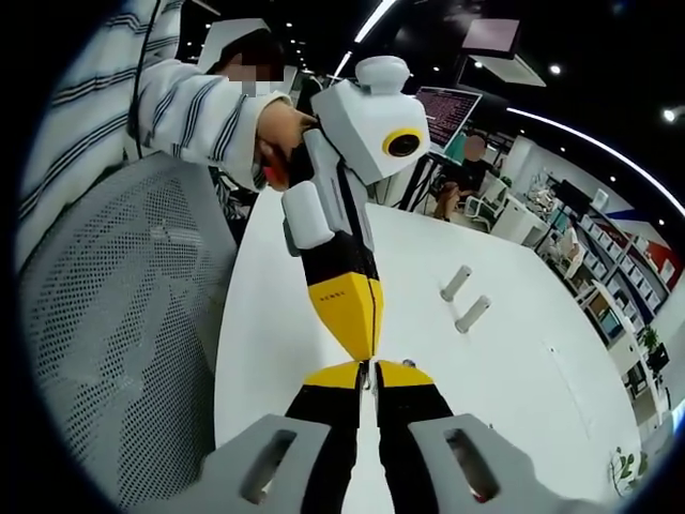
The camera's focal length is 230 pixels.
<question>Could you estimate how far the point at (532, 283) is from the camera?
1: 34.6 centimeters
2: 55.7 centimeters
3: 21.4 centimeters
4: 13.3 centimeters</question>
<answer>2: 55.7 centimeters</answer>
<question>Tell me the distance from the viewpoint to the point at (340, 171).
1: 3.3 centimeters
2: 9.0 centimeters
3: 14.8 centimeters
4: 5.5 centimeters</question>
<answer>3: 14.8 centimeters</answer>
<question>Work out how far the point at (492, 202) is from the point at (532, 283).
1: 178.9 centimeters
2: 303.5 centimeters
3: 514.8 centimeters</question>
<answer>2: 303.5 centimeters</answer>
<question>Which is nearer to us in this shot, the point at (463, 363) or the point at (492, 202)?
1: the point at (463, 363)
2: the point at (492, 202)</question>
<answer>1: the point at (463, 363)</answer>
<question>Tell me which of the point at (297, 313) and the point at (518, 220) is more distant from the lens.
1: the point at (518, 220)
2: the point at (297, 313)</question>
<answer>1: the point at (518, 220)</answer>
<question>How much distance separates the camera from the point at (244, 397)?
1: 47.7 centimeters
2: 27.2 centimeters
3: 15.5 centimeters
4: 8.8 centimeters</question>
<answer>3: 15.5 centimeters</answer>
